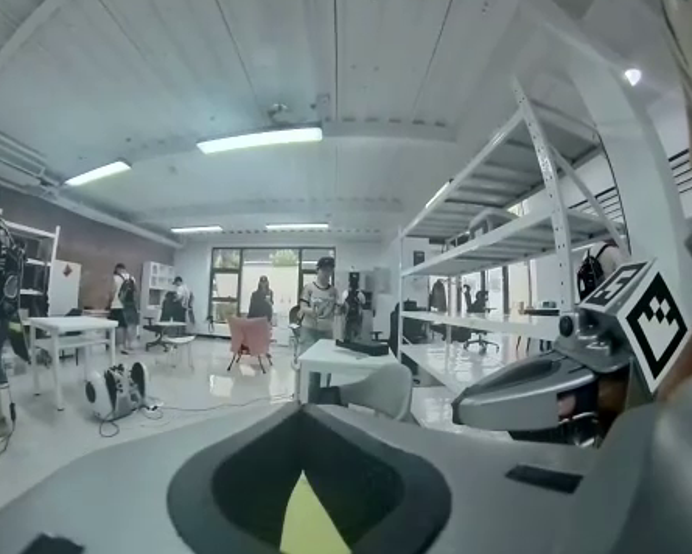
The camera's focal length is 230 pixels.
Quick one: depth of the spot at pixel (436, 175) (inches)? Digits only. 127.1
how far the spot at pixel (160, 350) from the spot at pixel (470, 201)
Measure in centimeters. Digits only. 523.5
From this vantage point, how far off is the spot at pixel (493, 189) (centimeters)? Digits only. 147.8
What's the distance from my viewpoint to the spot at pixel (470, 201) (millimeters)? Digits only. 1707
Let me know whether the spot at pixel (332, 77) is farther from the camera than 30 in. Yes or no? yes
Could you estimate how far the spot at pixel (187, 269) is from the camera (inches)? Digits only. 172.9
